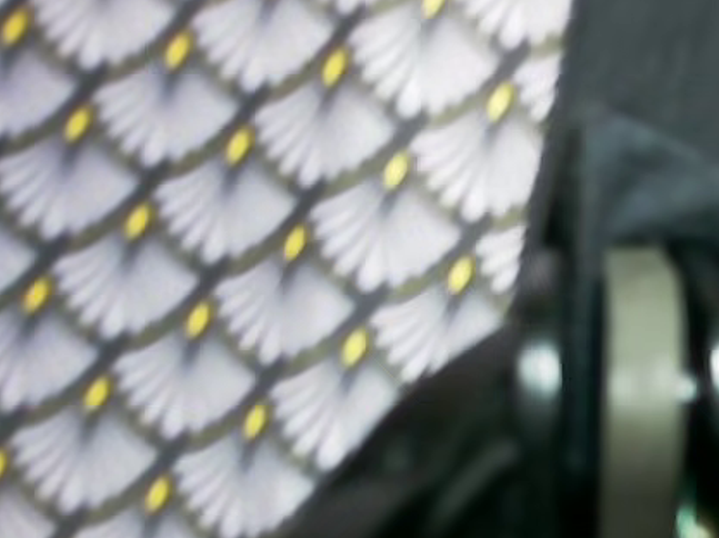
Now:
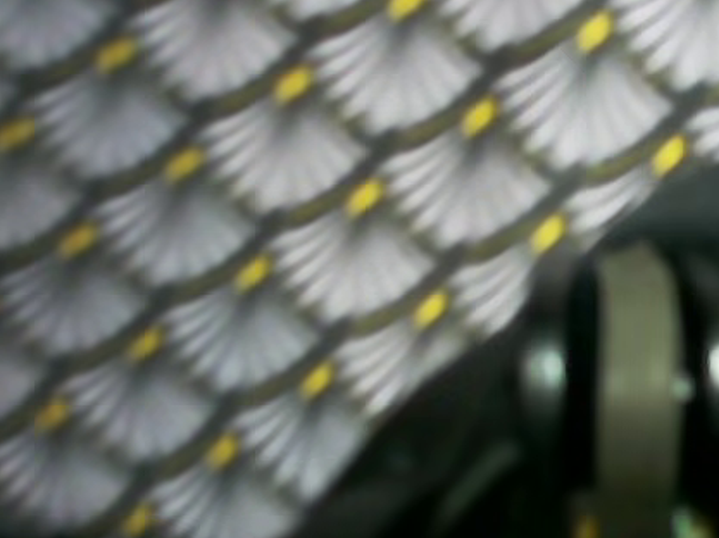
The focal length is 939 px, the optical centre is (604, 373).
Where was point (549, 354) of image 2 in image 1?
on the gripper
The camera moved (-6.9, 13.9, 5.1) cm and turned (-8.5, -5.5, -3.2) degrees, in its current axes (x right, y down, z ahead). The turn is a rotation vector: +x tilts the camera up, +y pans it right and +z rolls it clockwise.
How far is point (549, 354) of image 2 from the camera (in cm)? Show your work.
Match in image 1: it moves with the camera, so can't triangulate
Estimated depth ≈ 9.9 cm
